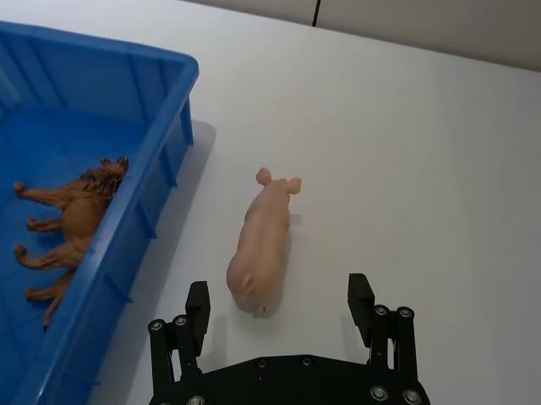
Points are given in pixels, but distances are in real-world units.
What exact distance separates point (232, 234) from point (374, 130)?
18.2 centimetres

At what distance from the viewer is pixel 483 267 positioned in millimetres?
250

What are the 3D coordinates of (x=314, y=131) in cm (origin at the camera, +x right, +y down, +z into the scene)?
(4.3, -6.9, 31.9)

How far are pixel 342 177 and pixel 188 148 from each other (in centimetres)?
13.7

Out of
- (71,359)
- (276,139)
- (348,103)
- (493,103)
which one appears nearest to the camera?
(71,359)

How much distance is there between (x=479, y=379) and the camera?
0.670 ft

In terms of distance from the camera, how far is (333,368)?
0.355 feet

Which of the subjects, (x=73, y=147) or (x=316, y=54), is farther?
(x=316, y=54)

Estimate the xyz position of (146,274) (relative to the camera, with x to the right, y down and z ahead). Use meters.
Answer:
(-0.082, 0.048, 0.223)

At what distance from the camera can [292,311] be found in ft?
0.715

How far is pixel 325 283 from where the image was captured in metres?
0.232

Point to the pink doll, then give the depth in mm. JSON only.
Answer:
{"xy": [261, 241], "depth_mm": 190}

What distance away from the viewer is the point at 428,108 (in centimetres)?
35.6

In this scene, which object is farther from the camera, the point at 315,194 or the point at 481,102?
the point at 481,102

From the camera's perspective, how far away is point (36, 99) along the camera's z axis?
29.0 centimetres

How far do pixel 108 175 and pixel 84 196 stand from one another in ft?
0.069

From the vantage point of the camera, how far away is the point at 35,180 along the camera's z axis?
0.830ft

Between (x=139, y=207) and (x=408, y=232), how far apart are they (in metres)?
0.200
